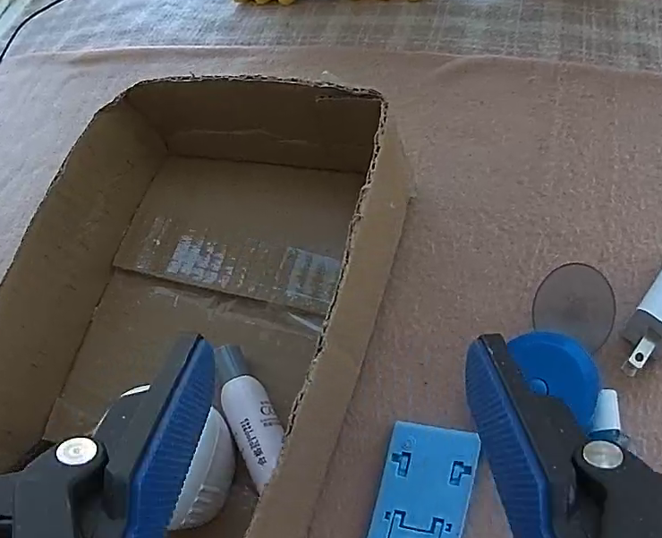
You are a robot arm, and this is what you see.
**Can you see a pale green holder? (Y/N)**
N.

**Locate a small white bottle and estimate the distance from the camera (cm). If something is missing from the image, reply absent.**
(250, 427), 21.8 centimetres

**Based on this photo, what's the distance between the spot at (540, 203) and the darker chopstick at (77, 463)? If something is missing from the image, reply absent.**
absent

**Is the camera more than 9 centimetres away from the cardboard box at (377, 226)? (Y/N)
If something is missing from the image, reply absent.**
Y.

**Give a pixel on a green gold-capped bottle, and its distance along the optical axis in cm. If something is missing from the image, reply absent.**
absent

